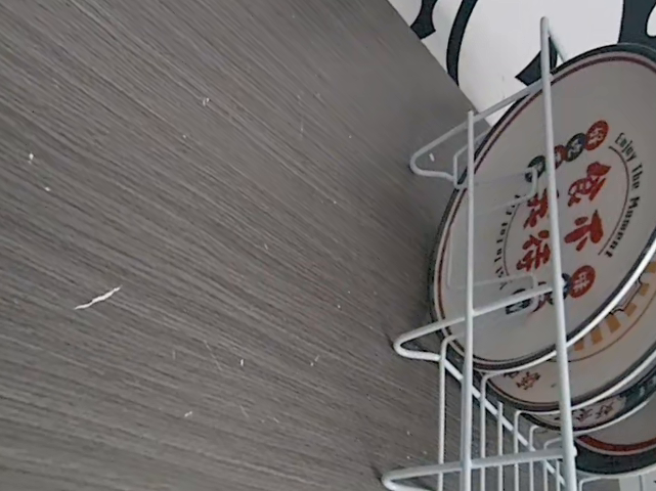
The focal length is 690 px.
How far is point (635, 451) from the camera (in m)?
0.471
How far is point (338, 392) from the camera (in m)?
0.381
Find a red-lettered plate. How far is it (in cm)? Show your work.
Position in the image: (619, 92)
Opposite edges: (487, 370), (638, 46)
Size in pixels = sqrt((638 - 487)^2 + (370 - 46)^2) = 357 px
Actual size ≈ 19.7 cm
Depth = focal length * actual size / size in pixels = 690 * 19.7 / 357 = 38.1 cm
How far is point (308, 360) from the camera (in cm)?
36.7
